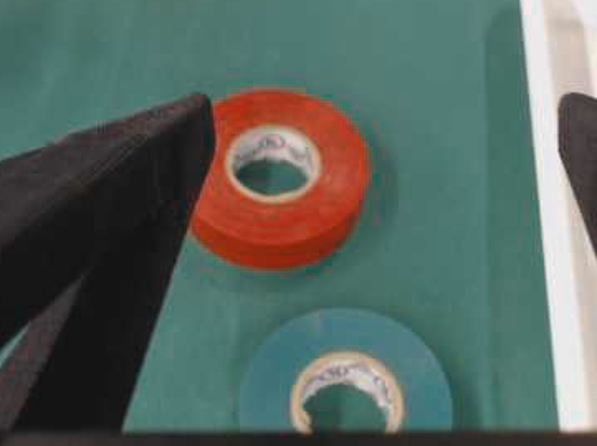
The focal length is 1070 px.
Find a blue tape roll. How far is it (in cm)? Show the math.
Position in the image: (362, 349)
Edge pixels: (247, 370), (440, 370)
Size in the image = 440 − 247 = 193 px
Physical size ≈ 6.4 cm
Distance from the camera = focal length × physical size ÷ size in the image = 1070 × 6.4 ÷ 193 = 35.5 cm
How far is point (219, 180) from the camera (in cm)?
39.0
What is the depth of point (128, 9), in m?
0.454
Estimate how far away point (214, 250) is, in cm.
38.4
